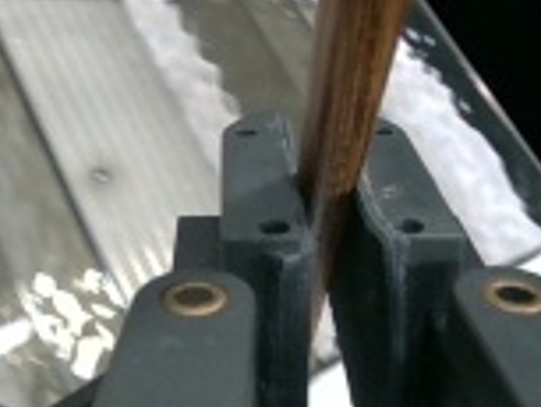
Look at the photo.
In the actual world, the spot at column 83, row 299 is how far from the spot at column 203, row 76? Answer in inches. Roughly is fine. 9 inches
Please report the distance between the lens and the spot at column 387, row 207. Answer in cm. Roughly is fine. 9 centimeters
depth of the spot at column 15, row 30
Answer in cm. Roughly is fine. 39 centimeters
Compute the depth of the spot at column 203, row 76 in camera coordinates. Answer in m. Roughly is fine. 0.45 meters
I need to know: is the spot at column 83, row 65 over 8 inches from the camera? yep
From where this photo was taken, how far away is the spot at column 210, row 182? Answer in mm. 419 millimeters
